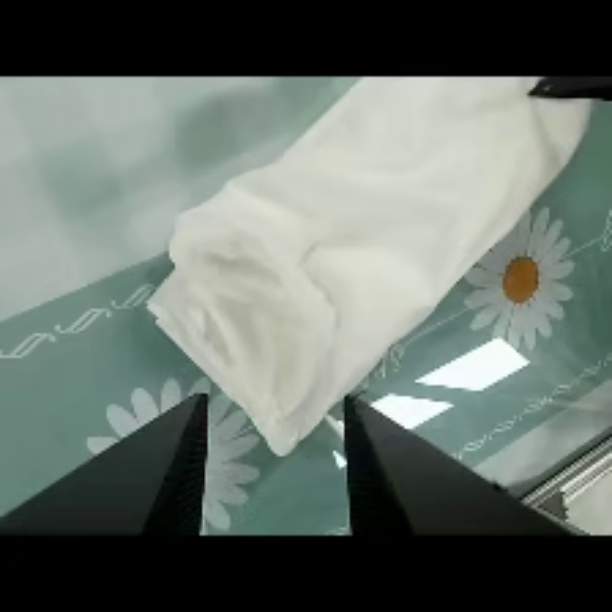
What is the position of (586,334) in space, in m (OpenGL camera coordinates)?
(0.262, -0.016, -0.571)

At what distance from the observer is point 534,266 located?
531 mm

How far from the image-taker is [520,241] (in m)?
0.520

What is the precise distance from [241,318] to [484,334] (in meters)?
0.215

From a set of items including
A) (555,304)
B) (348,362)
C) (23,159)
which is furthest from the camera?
(555,304)

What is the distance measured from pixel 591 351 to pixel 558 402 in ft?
0.182

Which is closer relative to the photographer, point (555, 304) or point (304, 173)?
point (304, 173)

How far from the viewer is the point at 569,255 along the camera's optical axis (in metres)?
0.547

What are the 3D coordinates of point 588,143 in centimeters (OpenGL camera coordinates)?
(24.7, 14.1, -53.5)

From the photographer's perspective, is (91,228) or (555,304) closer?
(91,228)

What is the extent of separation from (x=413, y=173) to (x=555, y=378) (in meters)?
0.234

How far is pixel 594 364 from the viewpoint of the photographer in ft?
1.911

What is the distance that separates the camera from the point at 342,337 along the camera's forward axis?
0.445m

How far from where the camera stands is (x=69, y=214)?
1.214 ft

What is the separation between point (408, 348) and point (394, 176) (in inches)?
4.99

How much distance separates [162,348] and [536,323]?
0.316 meters

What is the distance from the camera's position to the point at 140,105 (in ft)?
1.236

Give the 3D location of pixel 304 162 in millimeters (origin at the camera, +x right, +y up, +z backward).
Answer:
(13, 100, -426)

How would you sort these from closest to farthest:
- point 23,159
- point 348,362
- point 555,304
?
point 23,159, point 348,362, point 555,304

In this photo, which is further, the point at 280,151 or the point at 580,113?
the point at 580,113

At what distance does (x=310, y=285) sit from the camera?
1.395 feet

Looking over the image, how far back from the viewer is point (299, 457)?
18.16 inches

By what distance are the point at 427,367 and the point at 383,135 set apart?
0.576ft
